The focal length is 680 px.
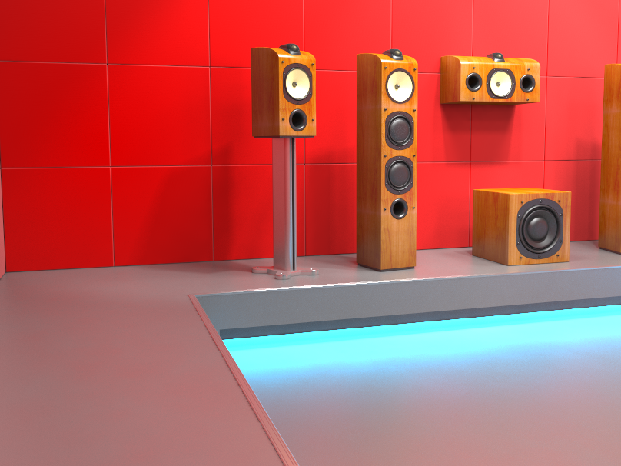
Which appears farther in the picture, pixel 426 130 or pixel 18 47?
pixel 426 130

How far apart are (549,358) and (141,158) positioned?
2109 millimetres

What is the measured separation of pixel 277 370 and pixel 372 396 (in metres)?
0.44

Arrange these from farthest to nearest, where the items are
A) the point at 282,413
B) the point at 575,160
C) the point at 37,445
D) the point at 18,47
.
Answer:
the point at 575,160, the point at 18,47, the point at 282,413, the point at 37,445

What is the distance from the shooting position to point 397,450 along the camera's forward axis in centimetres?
192

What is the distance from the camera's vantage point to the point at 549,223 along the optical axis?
11.3 feet

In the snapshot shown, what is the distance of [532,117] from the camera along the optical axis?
13.2 ft

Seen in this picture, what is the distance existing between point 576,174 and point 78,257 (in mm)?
2922

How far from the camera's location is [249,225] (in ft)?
11.8

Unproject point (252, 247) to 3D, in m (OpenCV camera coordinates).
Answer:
(-0.31, 0.08, 3.62)

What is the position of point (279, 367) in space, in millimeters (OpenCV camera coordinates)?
(-120, 516, 2644)

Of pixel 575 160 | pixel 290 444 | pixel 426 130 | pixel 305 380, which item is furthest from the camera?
pixel 575 160

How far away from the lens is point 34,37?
126 inches

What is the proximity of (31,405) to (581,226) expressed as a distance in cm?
352

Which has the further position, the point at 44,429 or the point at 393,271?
the point at 393,271

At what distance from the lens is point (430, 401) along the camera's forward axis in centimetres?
228

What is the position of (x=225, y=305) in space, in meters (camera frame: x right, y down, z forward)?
(-0.35, 0.30, 2.81)

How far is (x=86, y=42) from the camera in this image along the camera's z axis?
3263mm

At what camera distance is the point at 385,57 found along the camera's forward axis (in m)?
3.15

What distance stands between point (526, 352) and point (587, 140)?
189 centimetres

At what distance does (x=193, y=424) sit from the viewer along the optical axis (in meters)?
1.49

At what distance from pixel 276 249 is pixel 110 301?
2.78 ft

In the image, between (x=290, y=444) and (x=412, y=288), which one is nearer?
(x=290, y=444)
